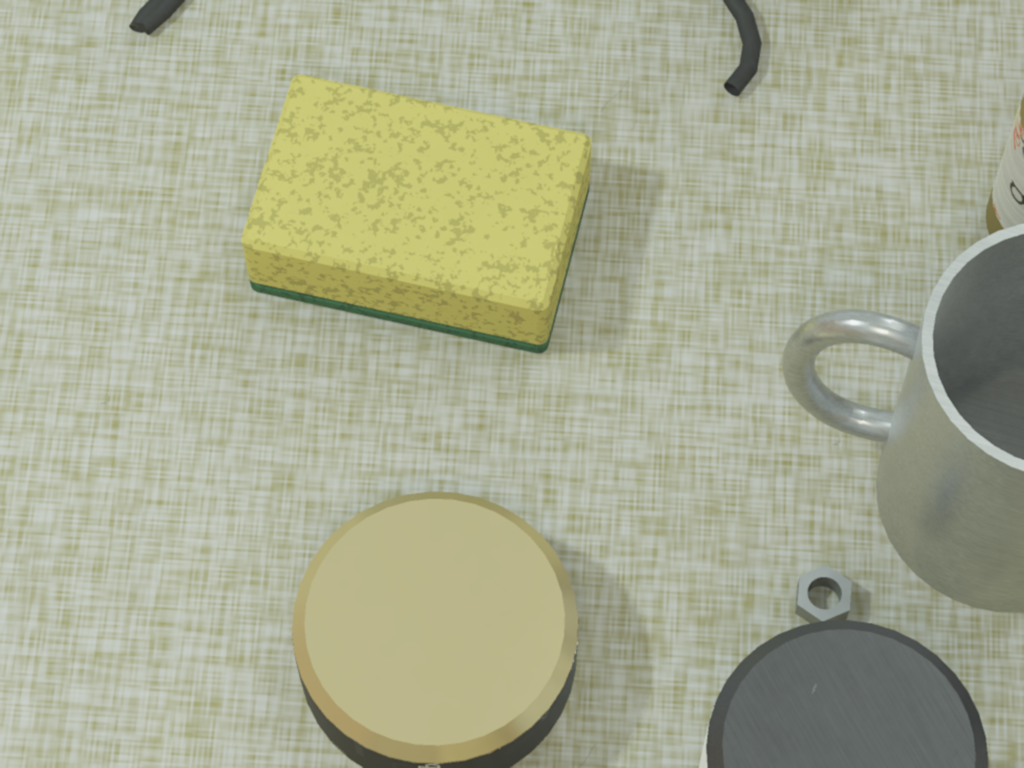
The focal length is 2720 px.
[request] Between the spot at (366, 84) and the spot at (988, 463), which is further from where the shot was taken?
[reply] spot at (366, 84)
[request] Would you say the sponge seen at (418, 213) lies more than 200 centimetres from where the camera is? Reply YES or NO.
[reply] NO.
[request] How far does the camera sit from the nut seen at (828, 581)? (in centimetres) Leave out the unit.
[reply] 84.0
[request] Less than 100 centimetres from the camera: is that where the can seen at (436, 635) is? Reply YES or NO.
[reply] YES.
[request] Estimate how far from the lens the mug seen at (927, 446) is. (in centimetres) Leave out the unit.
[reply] 77.8
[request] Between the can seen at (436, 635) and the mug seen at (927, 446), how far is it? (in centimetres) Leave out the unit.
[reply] 15.4
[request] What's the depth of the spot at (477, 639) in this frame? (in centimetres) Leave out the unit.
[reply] 80.2
